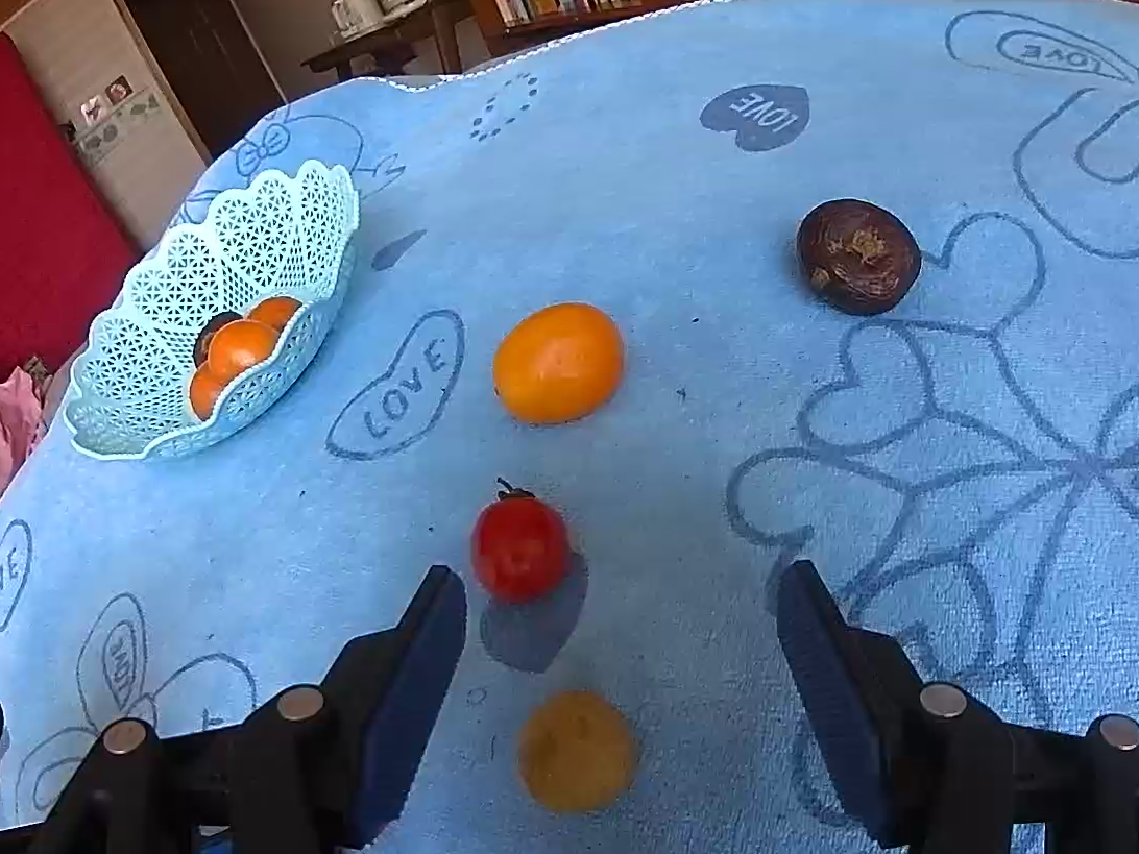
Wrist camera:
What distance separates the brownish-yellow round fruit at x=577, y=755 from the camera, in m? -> I'd say 0.123 metres.
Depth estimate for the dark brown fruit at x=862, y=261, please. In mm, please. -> Roughly 196 millimetres from the viewpoint.
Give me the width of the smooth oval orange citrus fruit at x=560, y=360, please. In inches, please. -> 1.8 inches wide.
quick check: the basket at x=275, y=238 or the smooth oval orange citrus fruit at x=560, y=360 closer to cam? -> The smooth oval orange citrus fruit is nearer the lens.
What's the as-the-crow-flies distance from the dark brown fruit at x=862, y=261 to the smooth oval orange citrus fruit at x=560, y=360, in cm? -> Straight line: 10.3 centimetres.
